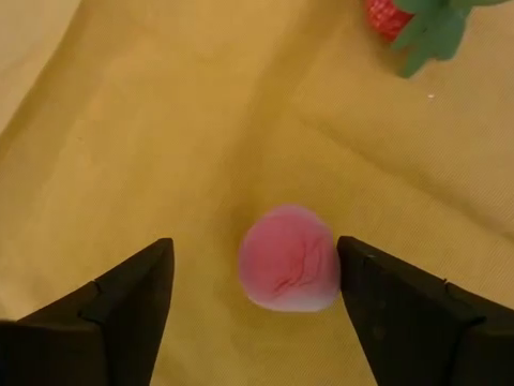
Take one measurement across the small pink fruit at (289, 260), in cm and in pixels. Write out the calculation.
Real size ≈ 3.0 cm
Edges: (289, 205), (289, 311)
Apparent size = 311 − 205 = 106 px
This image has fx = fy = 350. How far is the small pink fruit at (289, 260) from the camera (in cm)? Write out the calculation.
Distance from the camera = focal length × real size / apparent size = 350 × 3.0 / 106 = 9.9 cm
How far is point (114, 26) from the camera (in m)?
0.131
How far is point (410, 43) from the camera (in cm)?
10.6
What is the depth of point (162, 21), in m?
0.128
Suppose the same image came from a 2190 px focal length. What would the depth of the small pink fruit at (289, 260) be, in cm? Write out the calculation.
Distance from the camera = focal length × real size / apparent size = 2190 × 3.0 / 106 = 62.0 cm
